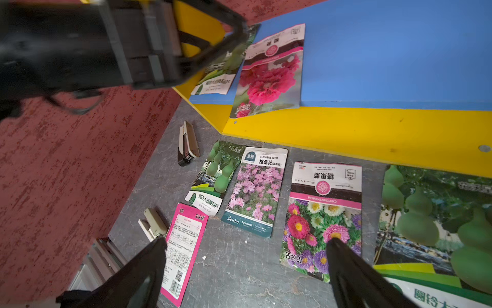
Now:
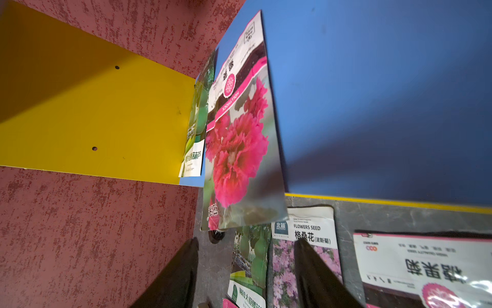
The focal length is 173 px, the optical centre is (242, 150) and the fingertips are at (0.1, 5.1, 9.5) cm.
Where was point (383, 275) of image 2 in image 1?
[303, 179]
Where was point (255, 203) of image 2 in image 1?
[283, 102]
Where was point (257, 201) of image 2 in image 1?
[284, 101]
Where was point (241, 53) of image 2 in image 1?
[286, 37]
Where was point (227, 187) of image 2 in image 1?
[262, 96]
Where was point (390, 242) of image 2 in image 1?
[311, 166]
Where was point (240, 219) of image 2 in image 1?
[269, 109]
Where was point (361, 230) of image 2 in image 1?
[299, 161]
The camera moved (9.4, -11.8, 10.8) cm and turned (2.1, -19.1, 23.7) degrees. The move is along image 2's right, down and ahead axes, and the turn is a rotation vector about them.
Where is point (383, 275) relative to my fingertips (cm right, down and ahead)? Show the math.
Match in image 1: (303, 179)
Lens distortion: small
Corrected for the turn = (303, 179) rotated by (-2.1, 19.1, -23.7) degrees = (389, 146)
Disparity in y = 146 - 275 = -129 px
Pixels from centre = 146 - 150 = -4 px
Depth = (focal length × move down - pixels from centre × move ahead) / disparity = (173 × (-11.8) - (-4) × 10.8) / (-129) = (-2041.4 - (-43.2)) / (-129) = -1998.2 / (-129) = 15.5 cm
Right of the camera ≈ 12.7 cm
Down from the camera ≈ 10.4 cm
From the fingertips = (right, down, depth) - fingertips = (12.7, 10.4, 15.5) - (0.1, 5.1, 9.5) = (12.6, 5.3, 6.0) cm
Between the fingers? no
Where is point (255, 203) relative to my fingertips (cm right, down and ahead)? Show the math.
Match in image 1: (283, 102)
Lens distortion: small, but non-square pixels can throw off triangulation
Depth by eye ≈ 10.9 cm
Right of the camera ≈ 0.8 cm
Down from the camera ≈ 3.1 cm
From the fingertips = (right, down, depth) - fingertips = (0.8, 3.1, 10.9) - (0.1, 5.1, 9.5) = (0.7, -2.0, 1.4) cm
Between the fingers? no
